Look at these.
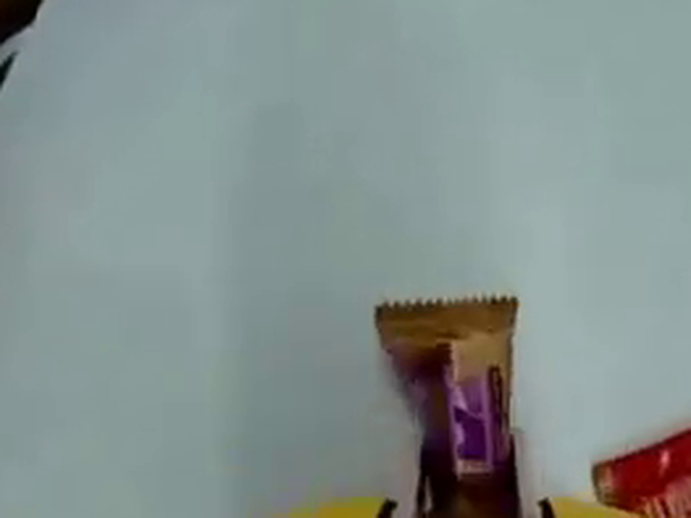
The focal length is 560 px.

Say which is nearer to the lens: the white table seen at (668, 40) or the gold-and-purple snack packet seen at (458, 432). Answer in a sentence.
Between the white table seen at (668, 40) and the gold-and-purple snack packet seen at (458, 432), the one that comes first in depth is the gold-and-purple snack packet.
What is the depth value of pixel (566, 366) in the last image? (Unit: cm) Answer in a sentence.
The distance from the camera to pixel (566, 366) in the last image comes out to 15.1 cm.
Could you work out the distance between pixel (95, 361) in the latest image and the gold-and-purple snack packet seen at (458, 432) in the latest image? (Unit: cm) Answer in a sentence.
The distance of pixel (95, 361) in the latest image from the gold-and-purple snack packet seen at (458, 432) in the latest image is about 13.3 cm.
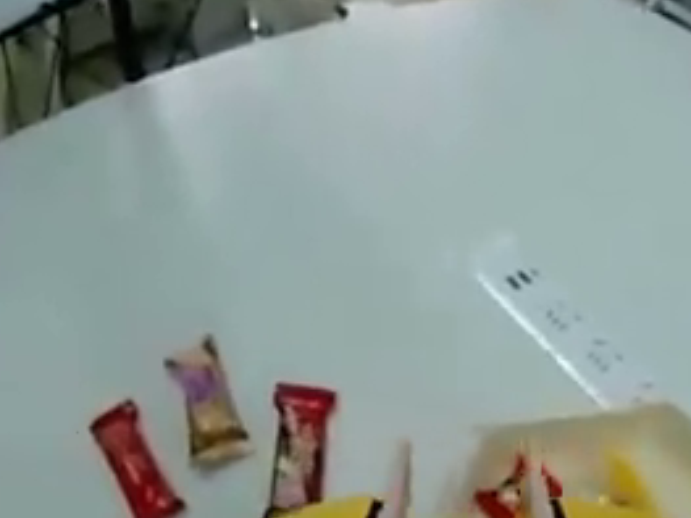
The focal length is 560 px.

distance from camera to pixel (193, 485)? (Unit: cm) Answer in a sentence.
By my estimate, pixel (193, 485) is 30.0 cm from the camera.
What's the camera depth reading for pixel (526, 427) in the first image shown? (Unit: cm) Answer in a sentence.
The camera is separated from pixel (526, 427) in the first image shown by 14.6 cm.
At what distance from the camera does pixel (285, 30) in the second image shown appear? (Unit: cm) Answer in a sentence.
Looking through the camera, pixel (285, 30) in the second image shown is about 230.1 cm away.
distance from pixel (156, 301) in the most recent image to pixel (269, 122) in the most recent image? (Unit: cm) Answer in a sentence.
The Euclidean distance from pixel (156, 301) in the most recent image to pixel (269, 122) in the most recent image measures 23.5 cm.
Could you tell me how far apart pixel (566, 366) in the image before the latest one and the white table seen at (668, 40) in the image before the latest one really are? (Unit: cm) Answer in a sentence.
The Euclidean distance from pixel (566, 366) in the image before the latest one to the white table seen at (668, 40) in the image before the latest one measures 14.9 cm.
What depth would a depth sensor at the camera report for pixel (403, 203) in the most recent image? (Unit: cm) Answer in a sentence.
Measured from the camera, pixel (403, 203) in the most recent image is 45.1 cm away.
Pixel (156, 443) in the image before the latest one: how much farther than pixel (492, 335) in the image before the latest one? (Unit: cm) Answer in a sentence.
Behind pixel (492, 335) in the image before the latest one, at a greater camera distance, sits pixel (156, 443) in the image before the latest one, by 2.8 cm.
